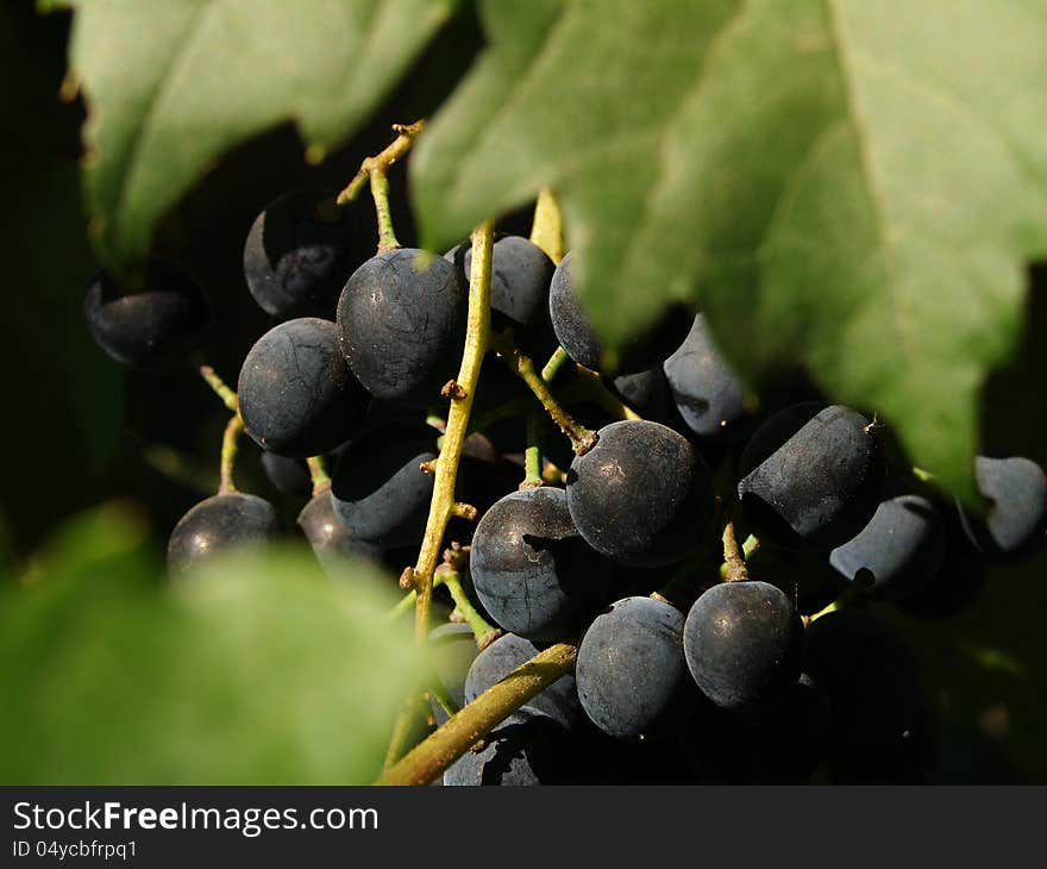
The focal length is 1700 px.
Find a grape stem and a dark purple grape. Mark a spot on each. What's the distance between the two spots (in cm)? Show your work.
Grape stem: pixel (451, 454), depth: about 18.1 cm
Dark purple grape: pixel (403, 322), depth: about 18.8 cm
Difference across the image: about 1.5 cm
Depth difference = 18.8 - 18.1 = 0.7 cm
Distance = sqrt(difference across the image^2 + depth difference^2) = sqrt(1.5^2 + 0.7^2) = 1.7 cm
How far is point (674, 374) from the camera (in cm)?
20.0
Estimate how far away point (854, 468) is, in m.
0.186
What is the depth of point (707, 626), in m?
0.181
